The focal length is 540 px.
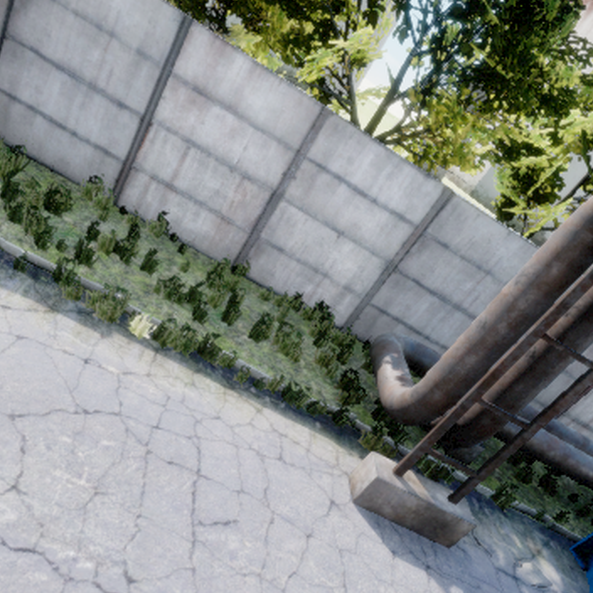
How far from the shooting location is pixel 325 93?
13.8 meters

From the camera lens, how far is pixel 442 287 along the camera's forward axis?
12249mm

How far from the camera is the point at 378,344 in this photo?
32.7 ft

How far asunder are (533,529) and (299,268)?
692 cm

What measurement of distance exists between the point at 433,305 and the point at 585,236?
227 inches

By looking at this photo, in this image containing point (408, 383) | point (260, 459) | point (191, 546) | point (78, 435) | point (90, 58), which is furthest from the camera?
point (90, 58)

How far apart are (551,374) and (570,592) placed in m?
4.20

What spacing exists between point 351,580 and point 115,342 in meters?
4.48

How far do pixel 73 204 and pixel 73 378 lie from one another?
4.74m

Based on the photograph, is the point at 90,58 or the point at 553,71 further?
the point at 553,71

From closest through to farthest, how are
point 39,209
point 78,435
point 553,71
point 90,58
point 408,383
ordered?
point 78,435 < point 408,383 < point 39,209 < point 90,58 < point 553,71

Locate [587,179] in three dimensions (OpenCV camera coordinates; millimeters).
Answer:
(8754, -3360, 18043)

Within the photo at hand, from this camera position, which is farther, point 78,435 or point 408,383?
point 408,383

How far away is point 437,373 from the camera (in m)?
7.68

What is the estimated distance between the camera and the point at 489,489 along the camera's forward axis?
990cm

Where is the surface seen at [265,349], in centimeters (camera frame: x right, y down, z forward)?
(-60, 103, 988)

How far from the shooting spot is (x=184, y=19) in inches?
400

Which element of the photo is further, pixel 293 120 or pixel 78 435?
pixel 293 120

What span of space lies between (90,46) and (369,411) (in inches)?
333

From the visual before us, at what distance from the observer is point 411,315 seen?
12.6 meters

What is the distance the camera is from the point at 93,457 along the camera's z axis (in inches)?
218

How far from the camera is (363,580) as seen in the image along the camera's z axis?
20.6ft

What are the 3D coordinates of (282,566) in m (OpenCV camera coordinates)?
(-0.16, 3.07, 5.72)
